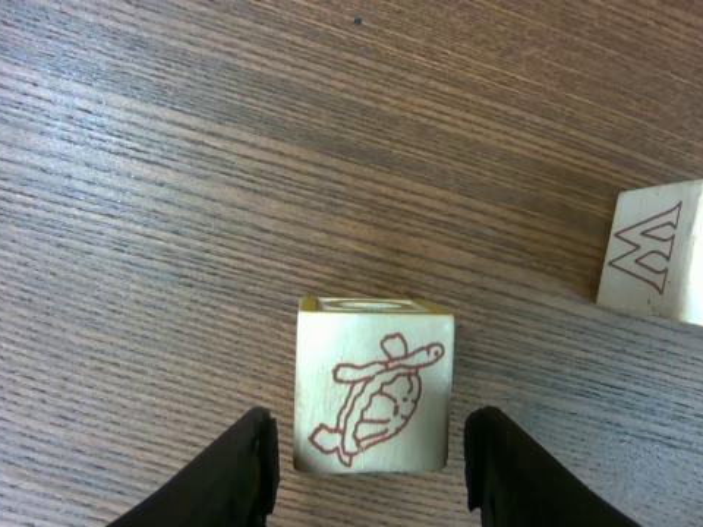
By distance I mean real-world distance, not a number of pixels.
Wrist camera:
The straight-line distance between the spot at pixel (112, 350) and the spot at pixel (648, 172) is 14.6 centimeters.
The spot at pixel (204, 419) and the spot at pixel (494, 24) are 12.4 centimeters apart.
Looking through the camera, the spot at pixel (112, 350) is about 11.6 centimeters away.
Along the camera's viewing axis, the spot at pixel (245, 49) is 11.7 centimeters out.
The spot at pixel (494, 24) appears at a camera distance of 12.1 centimeters.
